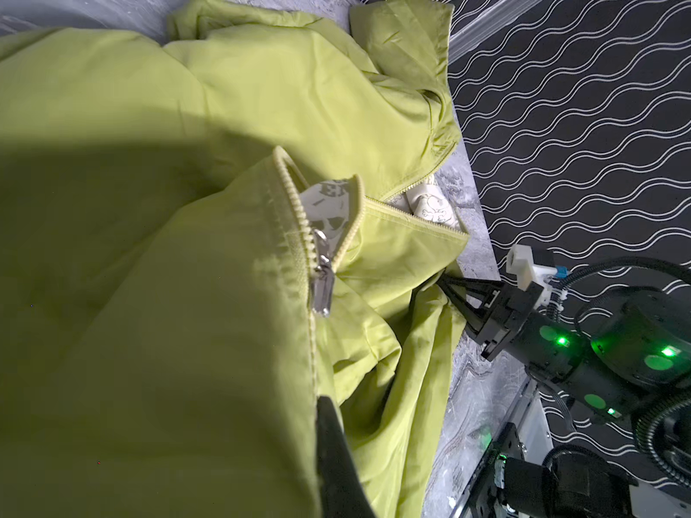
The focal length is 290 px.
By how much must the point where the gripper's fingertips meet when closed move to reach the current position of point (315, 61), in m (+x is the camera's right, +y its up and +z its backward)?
(-0.014, 0.194, -0.128)

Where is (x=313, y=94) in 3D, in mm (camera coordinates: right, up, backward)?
(-27, 127, -232)

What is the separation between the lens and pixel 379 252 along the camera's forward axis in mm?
309

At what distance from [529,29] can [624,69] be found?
191 mm

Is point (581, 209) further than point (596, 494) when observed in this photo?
Yes

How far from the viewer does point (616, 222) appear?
0.591m

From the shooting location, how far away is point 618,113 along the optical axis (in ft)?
1.860

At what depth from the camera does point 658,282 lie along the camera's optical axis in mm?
565

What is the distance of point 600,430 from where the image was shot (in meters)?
0.653

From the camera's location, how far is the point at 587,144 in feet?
1.970

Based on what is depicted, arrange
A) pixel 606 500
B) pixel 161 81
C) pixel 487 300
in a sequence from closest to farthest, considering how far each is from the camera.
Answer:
pixel 161 81 → pixel 487 300 → pixel 606 500

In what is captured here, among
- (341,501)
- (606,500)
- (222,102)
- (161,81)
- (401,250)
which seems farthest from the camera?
(606,500)

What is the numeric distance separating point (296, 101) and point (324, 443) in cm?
21.9

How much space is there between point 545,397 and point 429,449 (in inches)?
20.86

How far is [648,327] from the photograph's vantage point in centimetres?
27.3

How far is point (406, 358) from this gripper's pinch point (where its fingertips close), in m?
0.241

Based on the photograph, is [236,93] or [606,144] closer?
[236,93]

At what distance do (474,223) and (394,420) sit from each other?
476 millimetres

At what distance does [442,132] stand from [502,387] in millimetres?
457

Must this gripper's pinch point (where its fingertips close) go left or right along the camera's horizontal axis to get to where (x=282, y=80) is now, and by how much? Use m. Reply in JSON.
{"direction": "left", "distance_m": 0.037}

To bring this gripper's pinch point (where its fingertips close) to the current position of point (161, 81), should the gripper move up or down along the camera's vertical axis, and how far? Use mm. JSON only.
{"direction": "up", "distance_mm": 142}

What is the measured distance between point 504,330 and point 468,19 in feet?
2.139

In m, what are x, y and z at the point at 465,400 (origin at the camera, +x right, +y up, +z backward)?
(0.180, -0.202, -0.477)

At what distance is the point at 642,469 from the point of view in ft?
2.033

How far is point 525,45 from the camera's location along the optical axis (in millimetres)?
638

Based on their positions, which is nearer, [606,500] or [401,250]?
[401,250]

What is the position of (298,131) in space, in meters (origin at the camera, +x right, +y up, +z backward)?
(-0.040, 0.099, -0.232)
